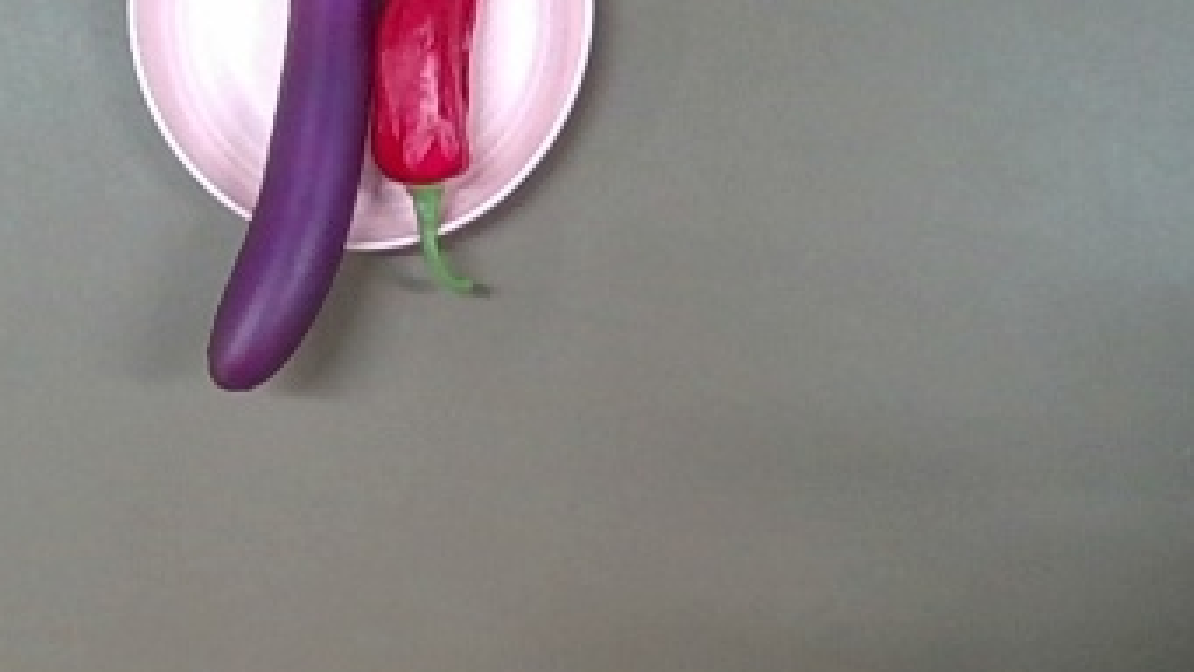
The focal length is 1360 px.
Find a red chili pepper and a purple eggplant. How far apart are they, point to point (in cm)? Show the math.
Red chili pepper: at (425, 29), depth ~ 55.5 cm
Purple eggplant: at (316, 152), depth ~ 54.7 cm
Gap across the image ~ 6.8 cm
Depth gap = 55.5 - 54.7 = 0.8 cm
Total distance = sqrt(gap across the image**2 + depth gap**2) = sqrt(6.8**2 + 0.8**2) = 6.8 cm
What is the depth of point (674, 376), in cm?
62.6
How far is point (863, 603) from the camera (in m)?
0.646
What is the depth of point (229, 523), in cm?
65.1
